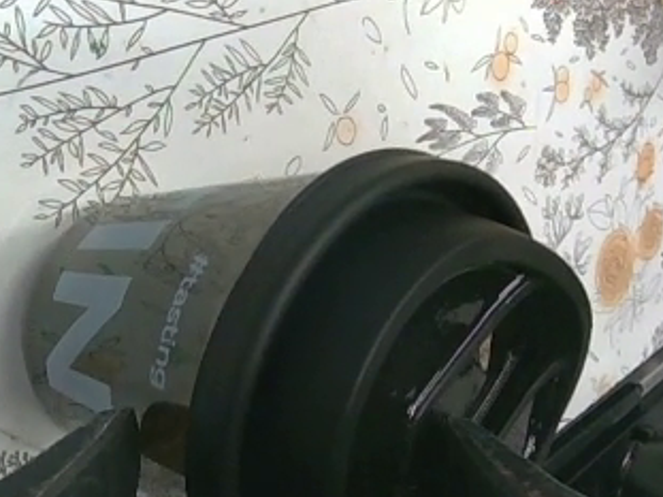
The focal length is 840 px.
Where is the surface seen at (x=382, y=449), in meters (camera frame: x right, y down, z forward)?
(0.008, 0.032, 0.131)

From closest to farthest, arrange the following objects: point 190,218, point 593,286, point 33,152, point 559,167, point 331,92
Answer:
point 190,218 → point 33,152 → point 331,92 → point 559,167 → point 593,286

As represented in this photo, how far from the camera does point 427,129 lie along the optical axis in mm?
304

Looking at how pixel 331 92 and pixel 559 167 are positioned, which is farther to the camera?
pixel 559 167

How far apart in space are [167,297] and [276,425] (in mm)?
40

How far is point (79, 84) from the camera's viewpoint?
0.206m

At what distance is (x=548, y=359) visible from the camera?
16.0 centimetres

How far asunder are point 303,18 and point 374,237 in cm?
14.0

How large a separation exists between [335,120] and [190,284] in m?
0.133

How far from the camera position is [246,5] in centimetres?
24.0

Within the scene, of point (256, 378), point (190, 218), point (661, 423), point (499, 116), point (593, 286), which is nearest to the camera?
point (256, 378)

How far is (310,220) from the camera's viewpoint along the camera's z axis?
0.424 feet

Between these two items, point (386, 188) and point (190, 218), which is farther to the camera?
point (190, 218)

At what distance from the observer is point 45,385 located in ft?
0.623

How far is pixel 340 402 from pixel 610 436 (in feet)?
1.169

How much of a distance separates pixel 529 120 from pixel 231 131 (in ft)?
0.516

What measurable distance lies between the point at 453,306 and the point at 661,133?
345 millimetres

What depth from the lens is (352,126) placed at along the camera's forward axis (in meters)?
0.276

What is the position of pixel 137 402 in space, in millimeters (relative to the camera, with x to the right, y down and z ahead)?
(-36, 28, 152)

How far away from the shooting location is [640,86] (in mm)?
418

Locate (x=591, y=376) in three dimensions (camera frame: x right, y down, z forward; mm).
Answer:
(130, 64, 419)

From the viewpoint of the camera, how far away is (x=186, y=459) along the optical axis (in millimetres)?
126
